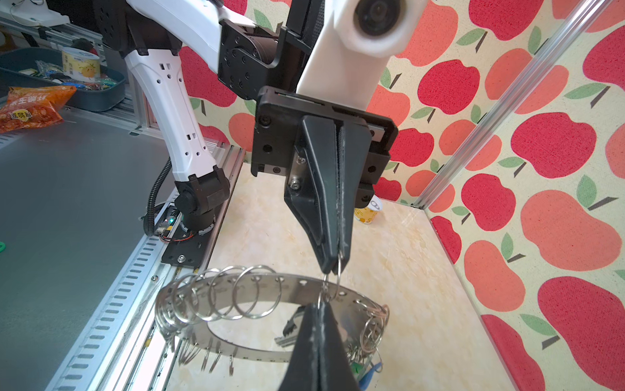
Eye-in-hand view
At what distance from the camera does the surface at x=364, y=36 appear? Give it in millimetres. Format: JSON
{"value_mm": 109}

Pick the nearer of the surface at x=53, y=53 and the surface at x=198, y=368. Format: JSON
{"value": "surface at x=198, y=368"}

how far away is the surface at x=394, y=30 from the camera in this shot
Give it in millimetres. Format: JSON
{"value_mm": 106}

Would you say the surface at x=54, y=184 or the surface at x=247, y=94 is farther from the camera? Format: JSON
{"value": "surface at x=54, y=184"}

